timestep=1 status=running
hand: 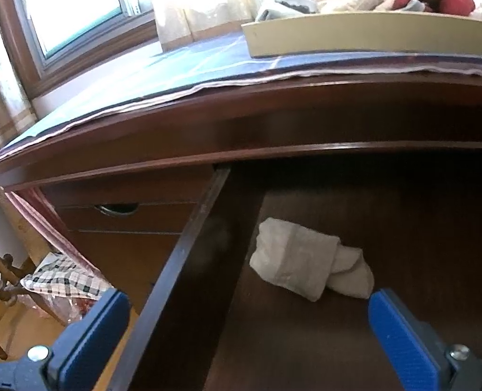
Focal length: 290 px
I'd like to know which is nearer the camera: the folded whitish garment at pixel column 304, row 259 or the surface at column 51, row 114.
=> the folded whitish garment at pixel column 304, row 259
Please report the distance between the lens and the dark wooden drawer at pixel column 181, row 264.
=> roughly 6.3 inches
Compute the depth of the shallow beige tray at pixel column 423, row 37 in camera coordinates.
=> roughly 6.1 inches
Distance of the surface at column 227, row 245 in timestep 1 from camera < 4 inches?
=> no
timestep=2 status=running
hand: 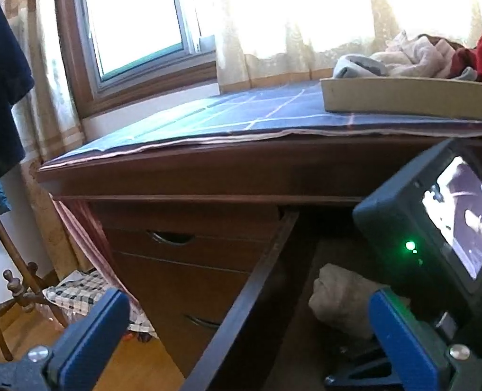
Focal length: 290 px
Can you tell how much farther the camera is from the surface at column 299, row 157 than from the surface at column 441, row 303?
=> roughly 4.3 inches
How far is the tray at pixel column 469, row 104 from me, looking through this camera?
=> roughly 6.7 inches
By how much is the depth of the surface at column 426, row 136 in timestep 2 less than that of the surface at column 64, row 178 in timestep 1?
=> 4.7 inches
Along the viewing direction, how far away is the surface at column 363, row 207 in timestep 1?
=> roughly 10.8 inches
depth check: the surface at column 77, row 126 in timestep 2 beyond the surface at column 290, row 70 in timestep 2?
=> yes
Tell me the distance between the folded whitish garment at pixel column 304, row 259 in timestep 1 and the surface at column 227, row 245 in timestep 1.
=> roughly 2.3 inches
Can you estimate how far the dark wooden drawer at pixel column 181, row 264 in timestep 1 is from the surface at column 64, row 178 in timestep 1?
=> roughly 8.0 inches
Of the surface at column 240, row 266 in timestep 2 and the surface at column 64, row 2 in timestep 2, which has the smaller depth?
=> the surface at column 240, row 266 in timestep 2
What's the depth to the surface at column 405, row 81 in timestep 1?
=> roughly 5.2 inches
